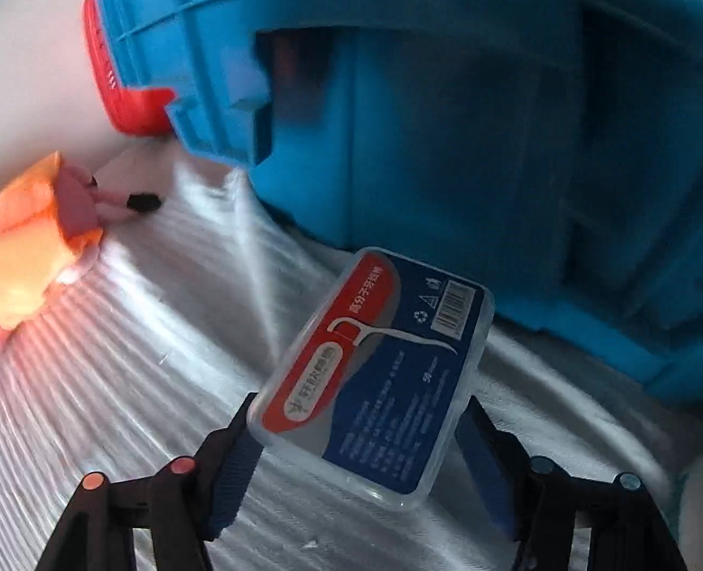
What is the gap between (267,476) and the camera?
9.9cm

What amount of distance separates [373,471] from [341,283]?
6.1 cm

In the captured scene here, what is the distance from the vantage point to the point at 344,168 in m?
0.12

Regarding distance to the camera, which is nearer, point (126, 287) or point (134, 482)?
point (134, 482)

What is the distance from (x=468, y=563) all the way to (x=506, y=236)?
112 millimetres

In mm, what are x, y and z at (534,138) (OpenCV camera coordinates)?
(50, -42, 74)

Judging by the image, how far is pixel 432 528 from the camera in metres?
0.08

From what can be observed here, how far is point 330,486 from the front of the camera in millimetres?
96

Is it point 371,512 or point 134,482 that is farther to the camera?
point 371,512

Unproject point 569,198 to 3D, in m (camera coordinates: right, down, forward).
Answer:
(0.064, -0.027, 0.080)

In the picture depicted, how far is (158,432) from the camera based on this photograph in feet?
0.35

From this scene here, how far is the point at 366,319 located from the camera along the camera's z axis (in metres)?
0.10

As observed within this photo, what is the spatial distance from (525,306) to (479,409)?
2.00 inches

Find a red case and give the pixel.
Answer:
(112, 85)

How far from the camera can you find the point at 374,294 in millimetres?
107

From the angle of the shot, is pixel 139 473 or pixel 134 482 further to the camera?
pixel 139 473

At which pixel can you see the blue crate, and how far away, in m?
[521, 112], 0.072 m

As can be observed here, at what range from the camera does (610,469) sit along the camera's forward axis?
0.08 metres

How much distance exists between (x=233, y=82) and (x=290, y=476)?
0.401ft
